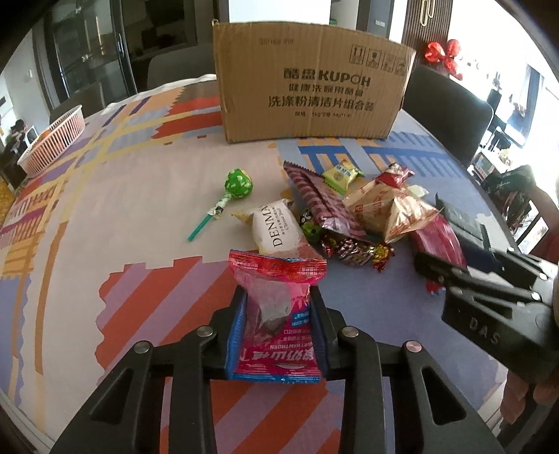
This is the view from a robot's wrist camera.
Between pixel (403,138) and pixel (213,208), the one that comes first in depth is pixel (213,208).
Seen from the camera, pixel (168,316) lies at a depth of 131 mm.
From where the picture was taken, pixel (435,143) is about 287 mm away.
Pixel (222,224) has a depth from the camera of 176 mm.
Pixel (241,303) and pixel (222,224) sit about 95 mm from each other.
